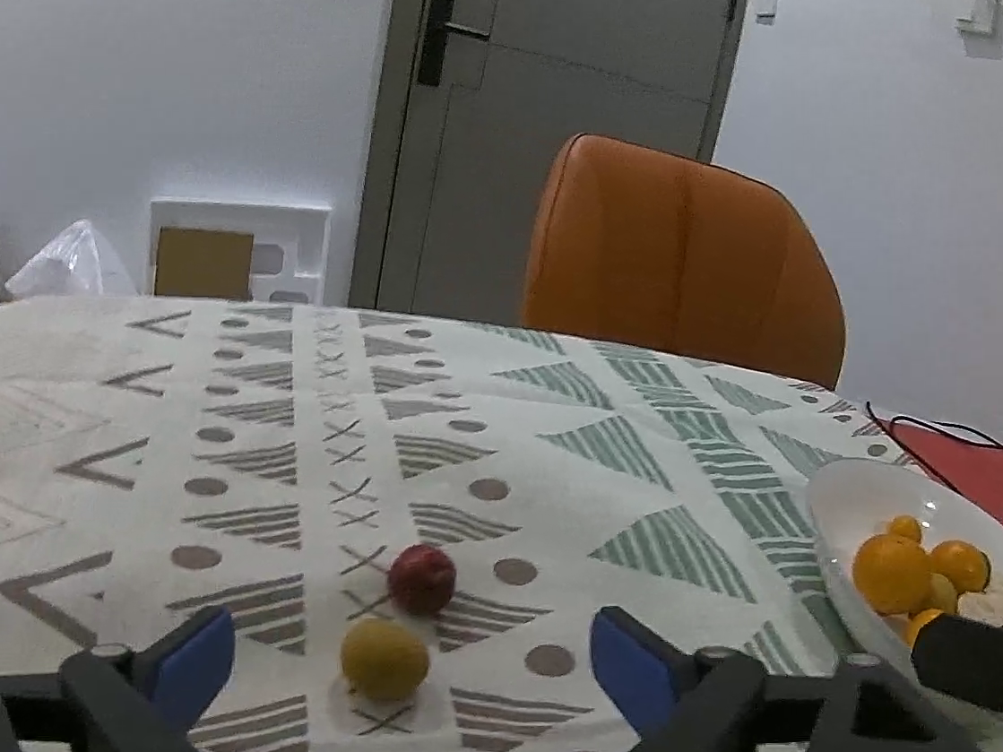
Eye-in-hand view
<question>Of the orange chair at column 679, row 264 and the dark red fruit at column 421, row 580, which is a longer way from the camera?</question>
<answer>Of the orange chair at column 679, row 264 and the dark red fruit at column 421, row 580, the more distant from the viewpoint is the orange chair.</answer>
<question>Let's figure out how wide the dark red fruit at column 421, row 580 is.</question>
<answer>The physical width of the dark red fruit at column 421, row 580 comes out to 1.0 inches.</answer>
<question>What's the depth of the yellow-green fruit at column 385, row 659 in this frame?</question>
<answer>The yellow-green fruit at column 385, row 659 is at a depth of 7.8 inches.</answer>
